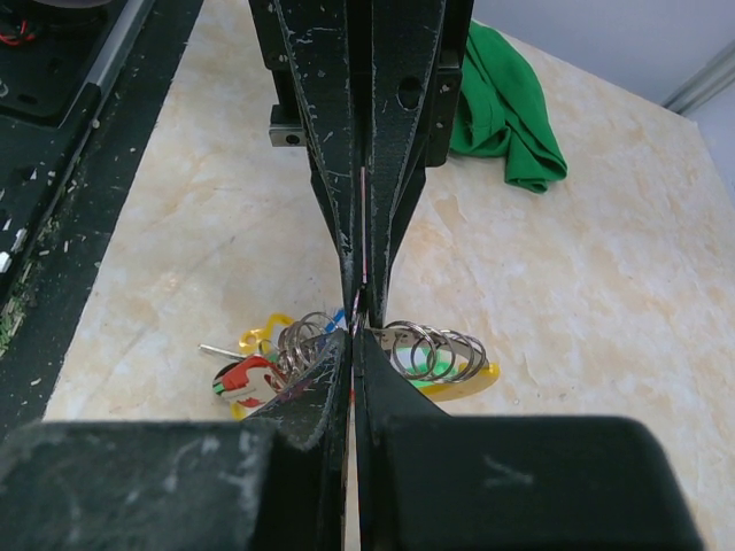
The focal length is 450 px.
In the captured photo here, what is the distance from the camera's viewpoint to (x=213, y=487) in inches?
1.21

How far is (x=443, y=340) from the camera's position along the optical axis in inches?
6.31

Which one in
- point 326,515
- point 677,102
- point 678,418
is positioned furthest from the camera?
point 677,102

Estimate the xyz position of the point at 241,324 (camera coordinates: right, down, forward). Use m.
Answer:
(-0.078, 0.028, 0.281)

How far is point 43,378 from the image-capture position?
0.794 ft

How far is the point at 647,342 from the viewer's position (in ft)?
1.376

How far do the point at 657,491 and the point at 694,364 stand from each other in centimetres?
50.4

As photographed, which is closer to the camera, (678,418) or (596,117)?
(678,418)

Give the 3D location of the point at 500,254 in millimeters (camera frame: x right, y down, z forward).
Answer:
(117, -22, 396)

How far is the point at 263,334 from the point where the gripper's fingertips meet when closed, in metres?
0.147

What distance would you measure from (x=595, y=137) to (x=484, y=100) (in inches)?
9.25

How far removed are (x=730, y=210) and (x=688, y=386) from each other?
1.110ft

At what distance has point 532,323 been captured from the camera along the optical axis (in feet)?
1.228

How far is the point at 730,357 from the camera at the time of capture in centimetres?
46.0

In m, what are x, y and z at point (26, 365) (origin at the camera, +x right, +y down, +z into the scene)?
(-0.185, 0.047, 0.242)

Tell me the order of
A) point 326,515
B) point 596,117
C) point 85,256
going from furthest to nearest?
point 596,117 → point 85,256 → point 326,515

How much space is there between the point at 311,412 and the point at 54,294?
9.94 inches

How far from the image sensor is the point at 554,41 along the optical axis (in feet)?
2.124

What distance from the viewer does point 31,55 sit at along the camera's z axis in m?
0.293

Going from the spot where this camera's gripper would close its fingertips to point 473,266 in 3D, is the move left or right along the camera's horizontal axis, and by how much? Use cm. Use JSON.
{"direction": "right", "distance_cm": 9.3}

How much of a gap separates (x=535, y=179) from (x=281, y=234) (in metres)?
0.267

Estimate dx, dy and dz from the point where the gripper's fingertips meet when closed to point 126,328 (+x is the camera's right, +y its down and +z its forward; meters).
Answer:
(-0.133, 0.008, 0.105)

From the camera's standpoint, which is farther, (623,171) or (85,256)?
(623,171)

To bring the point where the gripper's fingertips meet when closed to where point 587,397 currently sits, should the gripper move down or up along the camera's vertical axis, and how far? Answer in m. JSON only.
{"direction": "down", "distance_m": 0.076}

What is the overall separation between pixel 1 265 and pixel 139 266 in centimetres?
6.8

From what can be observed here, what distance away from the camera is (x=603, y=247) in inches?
18.12

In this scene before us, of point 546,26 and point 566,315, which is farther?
point 546,26
